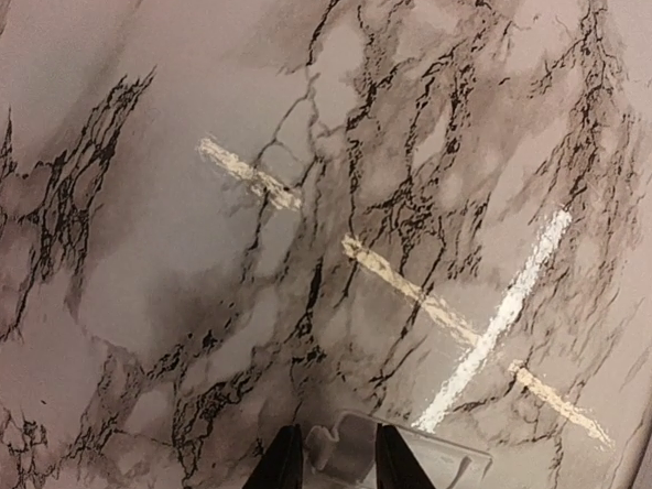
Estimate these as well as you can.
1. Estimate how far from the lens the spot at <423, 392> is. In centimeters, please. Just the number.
9.8
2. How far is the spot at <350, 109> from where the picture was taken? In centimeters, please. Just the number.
9.6
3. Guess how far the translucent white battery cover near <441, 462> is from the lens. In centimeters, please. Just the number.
9.9
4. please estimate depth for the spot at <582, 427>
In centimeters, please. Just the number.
10.1
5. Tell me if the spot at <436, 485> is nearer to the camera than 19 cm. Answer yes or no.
yes
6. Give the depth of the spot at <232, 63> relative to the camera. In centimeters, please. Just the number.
9.4
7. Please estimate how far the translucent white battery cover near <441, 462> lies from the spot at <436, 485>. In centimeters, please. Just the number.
1.0
